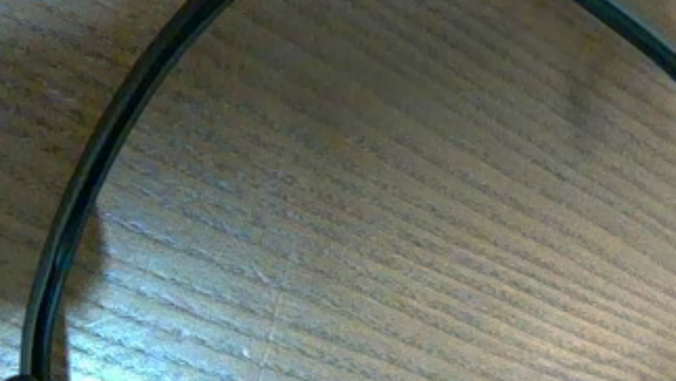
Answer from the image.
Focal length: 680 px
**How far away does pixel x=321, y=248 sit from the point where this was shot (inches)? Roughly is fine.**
5 in

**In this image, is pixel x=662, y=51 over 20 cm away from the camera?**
no

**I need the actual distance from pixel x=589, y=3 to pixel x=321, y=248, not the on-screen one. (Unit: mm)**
71 mm

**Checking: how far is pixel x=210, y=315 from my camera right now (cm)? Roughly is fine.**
12 cm

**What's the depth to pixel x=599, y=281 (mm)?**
148 mm

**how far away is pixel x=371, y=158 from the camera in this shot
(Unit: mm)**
125 mm

